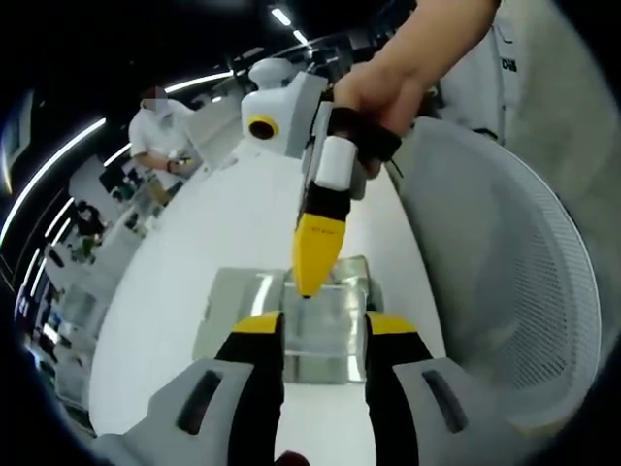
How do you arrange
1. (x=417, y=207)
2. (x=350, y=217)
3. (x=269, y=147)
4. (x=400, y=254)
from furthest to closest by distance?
(x=350, y=217) → (x=417, y=207) → (x=400, y=254) → (x=269, y=147)

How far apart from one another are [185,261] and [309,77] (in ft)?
1.873

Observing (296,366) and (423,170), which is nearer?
(296,366)

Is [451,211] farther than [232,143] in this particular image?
No

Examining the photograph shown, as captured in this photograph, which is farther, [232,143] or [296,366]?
[232,143]

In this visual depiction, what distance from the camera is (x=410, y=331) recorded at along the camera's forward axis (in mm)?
80

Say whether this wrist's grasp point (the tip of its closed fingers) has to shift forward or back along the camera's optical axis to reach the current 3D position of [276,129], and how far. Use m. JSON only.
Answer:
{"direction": "forward", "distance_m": 0.034}

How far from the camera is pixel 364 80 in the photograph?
13.2 cm

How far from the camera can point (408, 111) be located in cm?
15.2

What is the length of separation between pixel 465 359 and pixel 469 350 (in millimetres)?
12

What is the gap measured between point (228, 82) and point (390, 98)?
5775 millimetres

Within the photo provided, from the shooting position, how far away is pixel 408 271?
27.8 centimetres

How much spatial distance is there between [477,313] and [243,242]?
47.4cm

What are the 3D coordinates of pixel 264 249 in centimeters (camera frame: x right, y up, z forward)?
(-11.6, -4.8, 42.2)

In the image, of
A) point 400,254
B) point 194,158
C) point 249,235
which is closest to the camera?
point 400,254

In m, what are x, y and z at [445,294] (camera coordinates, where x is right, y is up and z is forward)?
(0.178, -0.097, 0.240)

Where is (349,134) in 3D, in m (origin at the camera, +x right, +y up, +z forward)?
(0.019, 0.056, 0.117)

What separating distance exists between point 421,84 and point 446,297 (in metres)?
0.262

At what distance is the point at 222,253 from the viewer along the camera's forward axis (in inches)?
18.20

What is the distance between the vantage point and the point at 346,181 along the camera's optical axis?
0.110 meters

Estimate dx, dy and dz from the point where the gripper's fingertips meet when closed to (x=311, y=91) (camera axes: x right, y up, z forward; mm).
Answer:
(-3, 154, 11)

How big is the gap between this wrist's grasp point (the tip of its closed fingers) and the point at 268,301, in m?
0.177

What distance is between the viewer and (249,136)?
6.59 inches

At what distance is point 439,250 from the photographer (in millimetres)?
282

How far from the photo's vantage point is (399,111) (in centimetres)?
15.3

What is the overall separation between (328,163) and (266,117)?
0.273ft

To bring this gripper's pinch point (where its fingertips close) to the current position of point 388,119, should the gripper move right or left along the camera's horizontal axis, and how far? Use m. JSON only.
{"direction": "right", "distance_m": 0.063}
